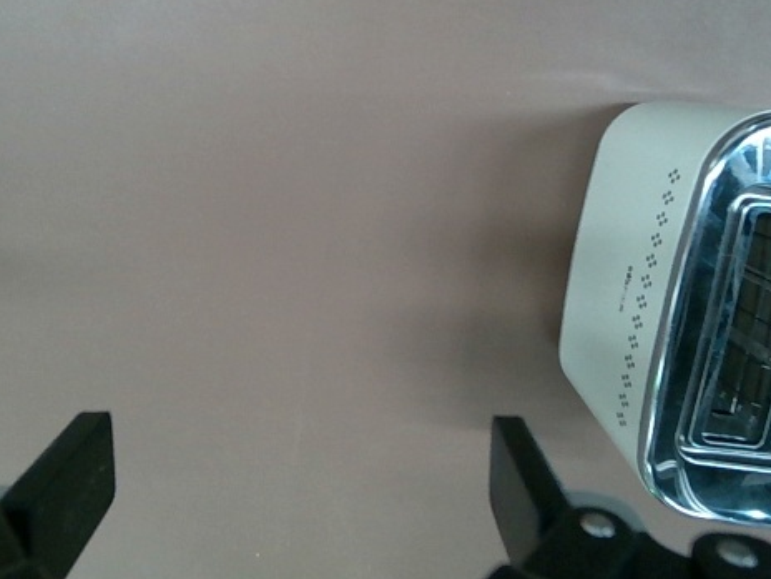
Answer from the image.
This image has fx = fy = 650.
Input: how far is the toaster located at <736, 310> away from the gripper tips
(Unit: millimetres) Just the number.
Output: 327
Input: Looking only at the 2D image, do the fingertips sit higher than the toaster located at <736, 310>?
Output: no
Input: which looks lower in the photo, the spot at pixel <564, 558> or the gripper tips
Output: the spot at pixel <564, 558>
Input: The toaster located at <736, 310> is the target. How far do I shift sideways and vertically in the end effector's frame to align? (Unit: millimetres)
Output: 245 right / 34 down
